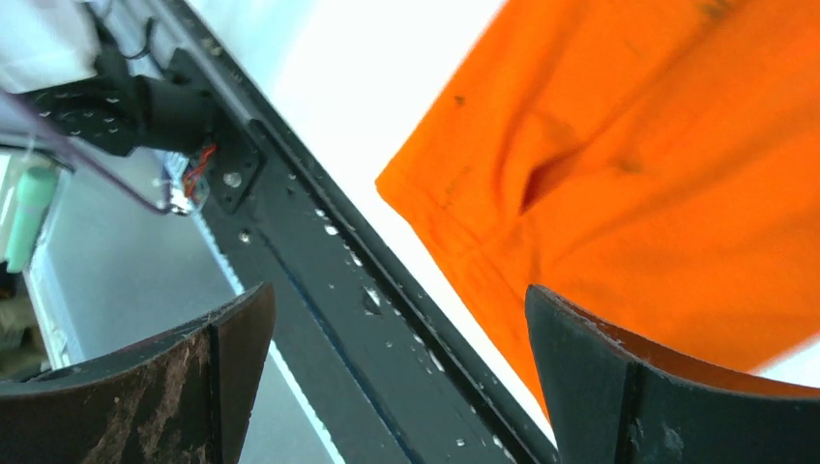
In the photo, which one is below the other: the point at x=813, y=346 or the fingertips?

The point at x=813, y=346

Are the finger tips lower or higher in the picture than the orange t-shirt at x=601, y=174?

Lower

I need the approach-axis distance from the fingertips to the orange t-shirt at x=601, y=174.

Approx. 7.9 centimeters

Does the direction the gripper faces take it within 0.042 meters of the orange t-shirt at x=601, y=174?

No

